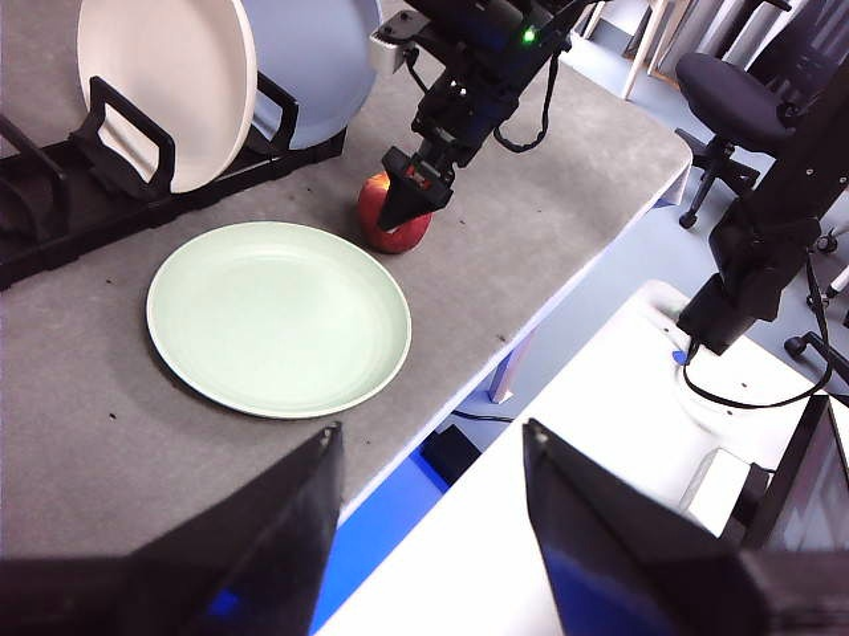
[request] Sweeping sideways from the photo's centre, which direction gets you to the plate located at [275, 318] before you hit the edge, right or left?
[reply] Left
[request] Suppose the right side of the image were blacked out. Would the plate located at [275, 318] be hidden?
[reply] No
